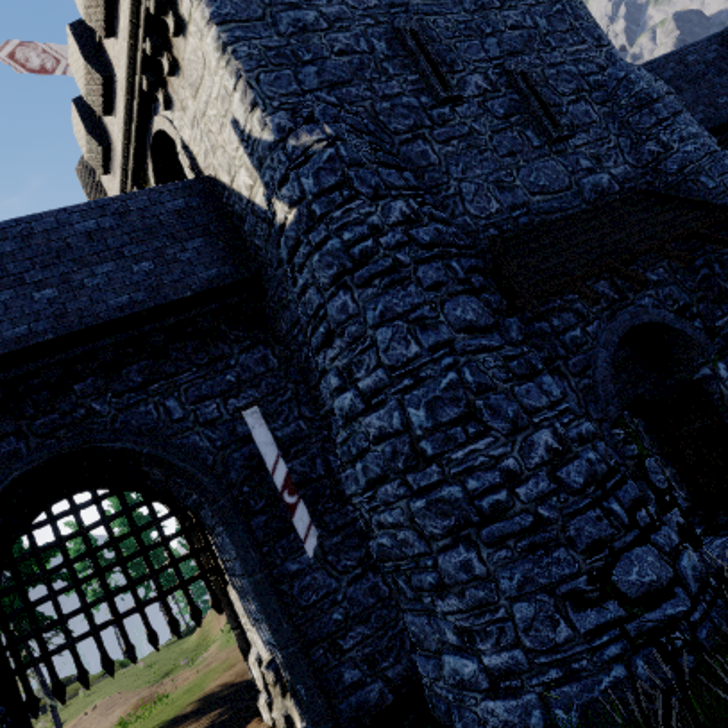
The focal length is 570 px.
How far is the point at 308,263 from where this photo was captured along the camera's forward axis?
958 centimetres

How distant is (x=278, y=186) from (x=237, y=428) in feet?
15.1

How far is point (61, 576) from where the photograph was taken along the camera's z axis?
16.4m

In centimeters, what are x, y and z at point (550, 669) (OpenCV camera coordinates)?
(231, 389, 766)

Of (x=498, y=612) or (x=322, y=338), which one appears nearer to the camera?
(x=498, y=612)

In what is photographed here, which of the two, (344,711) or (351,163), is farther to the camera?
(344,711)

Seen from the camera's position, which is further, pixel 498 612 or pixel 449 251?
pixel 449 251

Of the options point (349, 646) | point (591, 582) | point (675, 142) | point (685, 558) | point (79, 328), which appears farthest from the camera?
point (675, 142)

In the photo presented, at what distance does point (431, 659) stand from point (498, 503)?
3378 millimetres

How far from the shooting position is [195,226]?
11.5 m

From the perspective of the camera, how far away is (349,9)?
449 inches

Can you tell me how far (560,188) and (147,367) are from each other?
29.2 ft

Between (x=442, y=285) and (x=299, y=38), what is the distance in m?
5.63

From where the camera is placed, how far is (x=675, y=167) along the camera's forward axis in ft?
43.7

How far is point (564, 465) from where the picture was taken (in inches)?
326

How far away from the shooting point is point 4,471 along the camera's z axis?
8844 millimetres

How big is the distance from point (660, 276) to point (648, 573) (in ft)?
21.6

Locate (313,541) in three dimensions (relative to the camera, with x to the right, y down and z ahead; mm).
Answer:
(-908, 3092, 9942)

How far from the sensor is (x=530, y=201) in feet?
38.0

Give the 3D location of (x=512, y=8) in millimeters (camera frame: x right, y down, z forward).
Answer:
(3243, -8008, 13561)

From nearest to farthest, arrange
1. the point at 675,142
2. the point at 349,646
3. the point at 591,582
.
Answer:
the point at 591,582
the point at 349,646
the point at 675,142

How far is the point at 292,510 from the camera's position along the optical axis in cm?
995

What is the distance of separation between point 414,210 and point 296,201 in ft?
6.39
